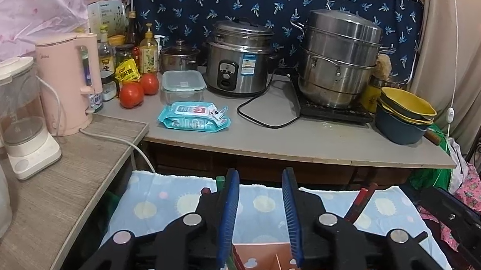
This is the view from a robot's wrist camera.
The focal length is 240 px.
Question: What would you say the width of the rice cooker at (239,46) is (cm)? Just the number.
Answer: 23.3

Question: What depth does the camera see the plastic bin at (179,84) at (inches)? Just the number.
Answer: 29.4

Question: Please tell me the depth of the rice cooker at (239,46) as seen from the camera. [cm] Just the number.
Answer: 79.7

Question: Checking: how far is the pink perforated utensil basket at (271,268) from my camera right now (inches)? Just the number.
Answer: 9.8

